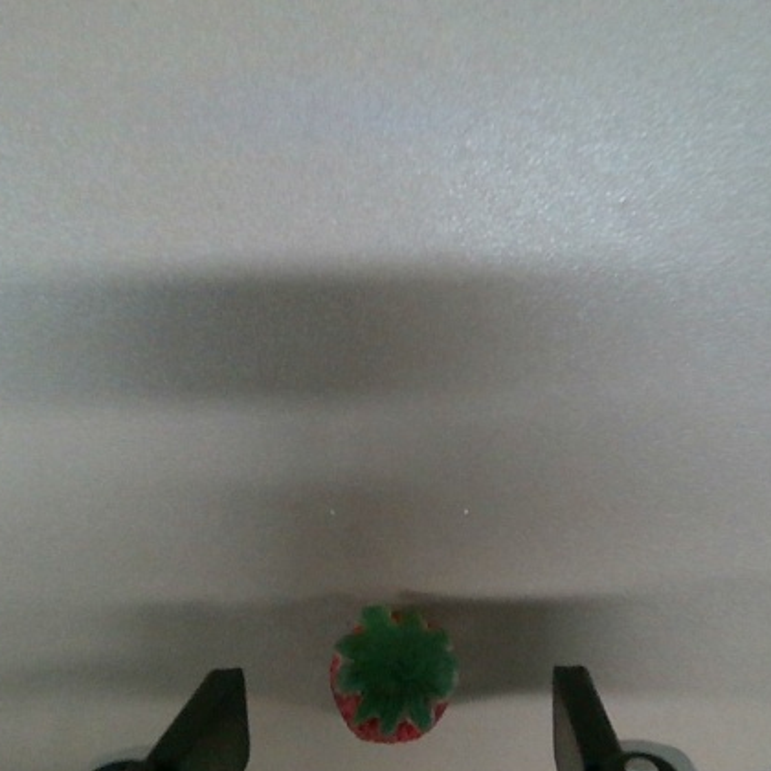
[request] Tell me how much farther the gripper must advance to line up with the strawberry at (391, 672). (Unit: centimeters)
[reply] Close to 1.1 centimeters.
